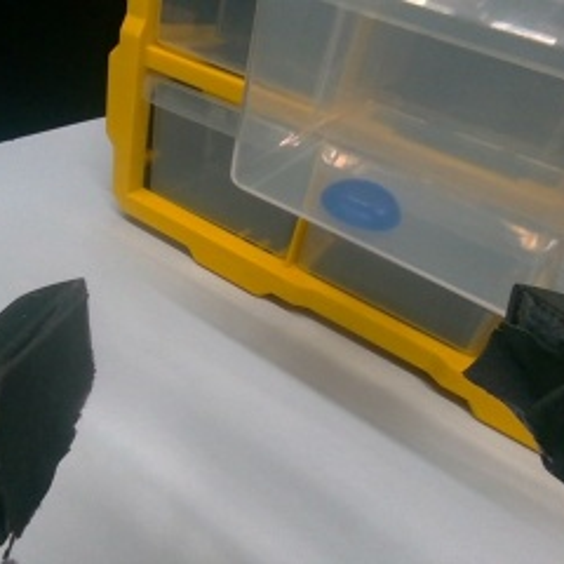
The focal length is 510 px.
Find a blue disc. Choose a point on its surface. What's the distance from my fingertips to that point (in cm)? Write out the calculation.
Where the fingertips would meet: at (281, 311), depth ≈ 11.2 cm
Blue disc: at (358, 200), depth ≈ 16.9 cm
Ahead = object depth − fingertip depth = 16.9 − 11.2 = 5.7 cm
Right of the fingertips ≈ 3.0 cm
Down from the fingertips ≈ -3.3 cm
Total distance = √(ahead² + right² + down²) = √(5.7² + 3.0² + (-3.3)²) = 7.2 cm
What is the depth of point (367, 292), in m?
0.29
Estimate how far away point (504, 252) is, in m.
0.15
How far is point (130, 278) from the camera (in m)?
0.31
